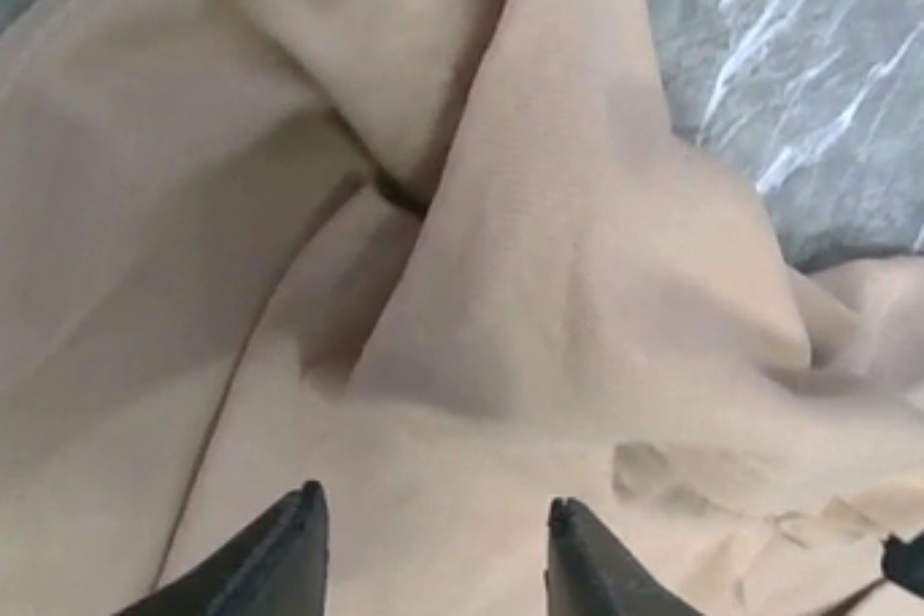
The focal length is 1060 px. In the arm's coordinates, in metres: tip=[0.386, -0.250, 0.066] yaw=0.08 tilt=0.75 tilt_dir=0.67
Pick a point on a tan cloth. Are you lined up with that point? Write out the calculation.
Tan cloth: pixel (141, 303)
Where the gripper would land if lowered straight down: (267, 383)
Gap right in the image ≈ -0.019 m
Gap up in the image ≈ 0.021 m
Image right, in the arm's axes = (cos(yaw), sin(yaw)) = (cos(0.08), sin(0.08)) = (0.997, 0.080)
Image up, in the arm's axes = (-sin(yaw), cos(yaw)) = (-0.080, 0.997)
Move = gap right × image right + gap up × image up = -0.019 × (0.997, 0.080) + 0.021 × (-0.080, 0.997) = (-0.021, 0.019) m
Goal = tip + move = (0.386, -0.250) + (-0.021, 0.019) = (0.365, -0.231) m
Distance to move = √((-0.021)² + 0.019²) = 0.028 m
Lined up (within 0.02 m)? 0.028 ≥ 0.02, so no
